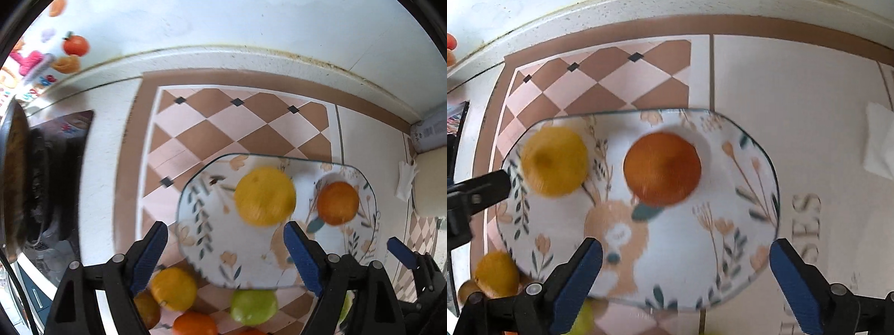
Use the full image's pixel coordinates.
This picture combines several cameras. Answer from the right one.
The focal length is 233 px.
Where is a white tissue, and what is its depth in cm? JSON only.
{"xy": [882, 144], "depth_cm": 16.8}
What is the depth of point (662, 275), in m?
0.179
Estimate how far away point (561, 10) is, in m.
0.209
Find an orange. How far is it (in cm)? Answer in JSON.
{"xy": [662, 168], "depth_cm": 14.5}
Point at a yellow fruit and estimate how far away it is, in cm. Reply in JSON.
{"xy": [554, 160], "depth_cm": 15.1}
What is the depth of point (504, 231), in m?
0.187
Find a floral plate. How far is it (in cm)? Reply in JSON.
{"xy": [735, 208], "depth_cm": 18.3}
